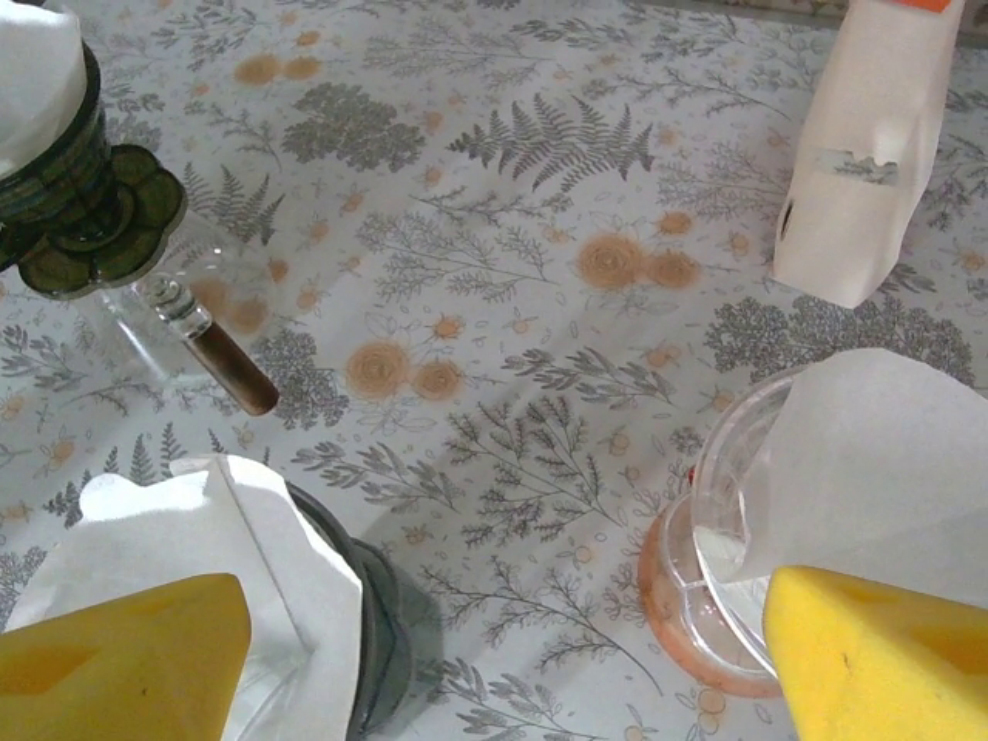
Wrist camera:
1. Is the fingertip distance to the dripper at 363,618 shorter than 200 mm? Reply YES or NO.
YES
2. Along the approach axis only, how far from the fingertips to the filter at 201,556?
Something like 83 mm.
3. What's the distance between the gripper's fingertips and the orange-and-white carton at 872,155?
It's 327 mm.
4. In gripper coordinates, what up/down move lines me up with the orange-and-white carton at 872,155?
Move the gripper 42 mm up.
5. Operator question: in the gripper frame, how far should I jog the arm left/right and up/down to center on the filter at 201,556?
Go 98 mm left and 67 mm down.
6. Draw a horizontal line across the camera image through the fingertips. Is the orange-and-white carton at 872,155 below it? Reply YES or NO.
NO.
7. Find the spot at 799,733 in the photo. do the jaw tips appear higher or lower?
The jaw tips are higher in the photo.
